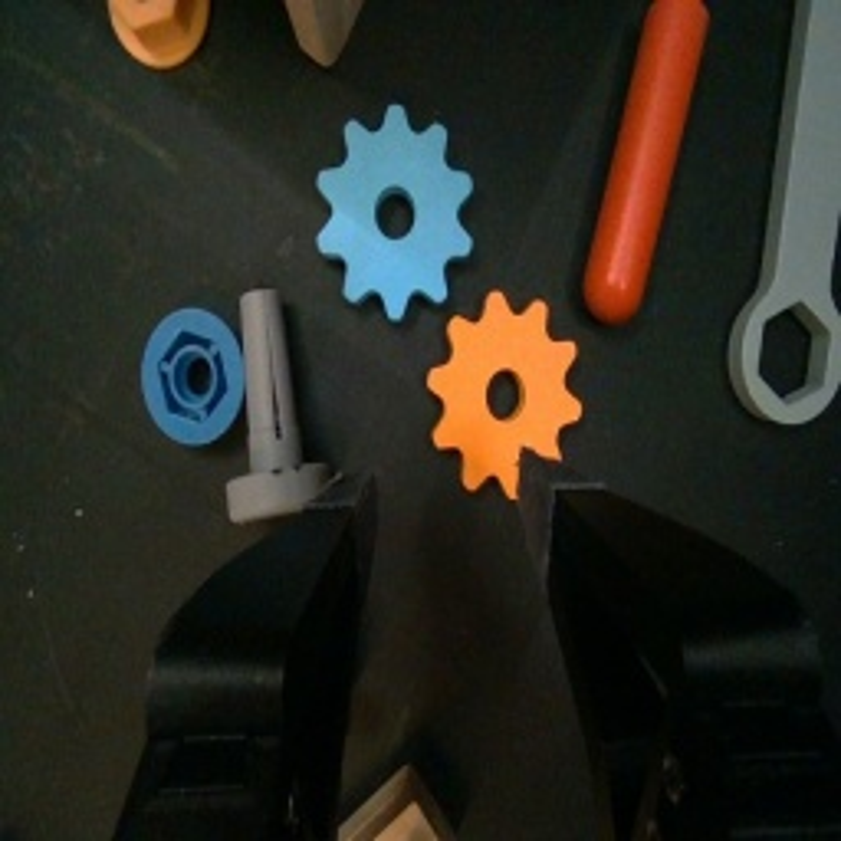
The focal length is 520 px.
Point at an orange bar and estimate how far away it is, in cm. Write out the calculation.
Pixel: (675, 31)
Edges: (614, 152), (675, 167)
Span in the image = √((675 − 614)² + (167 − 152)²) = 63 px
Physical span ≈ 2.0 cm
Distance = focal length × physical span / span in the image = 520 × 2.0 / 63 = 16.5 cm
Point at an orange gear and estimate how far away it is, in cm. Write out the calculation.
Pixel: (504, 340)
Edges: (428, 377), (578, 412)
Span in the image = √((578 − 428)² + (412 − 377)²) = 154 px
Physical span ≈ 5.3 cm
Distance = focal length × physical span / span in the image = 520 × 5.3 / 154 = 17.9 cm
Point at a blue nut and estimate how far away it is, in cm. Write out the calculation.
Pixel: (192, 372)
Edges: (142, 377), (241, 377)
Span in the image = 241 − 142 = 99 px
Physical span ≈ 3.3 cm
Distance = focal length × physical span / span in the image = 520 × 3.3 / 99 = 17.3 cm
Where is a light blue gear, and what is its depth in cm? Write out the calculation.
Pixel: (386, 162)
Edges: (333, 213), (458, 213)
Span in the image = 458 − 333 = 125 px
Physical span ≈ 4.3 cm
Distance = focal length × physical span / span in the image = 520 × 4.3 / 125 = 17.9 cm
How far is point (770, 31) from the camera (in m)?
0.18
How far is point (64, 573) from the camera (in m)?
0.18
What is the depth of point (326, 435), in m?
0.19
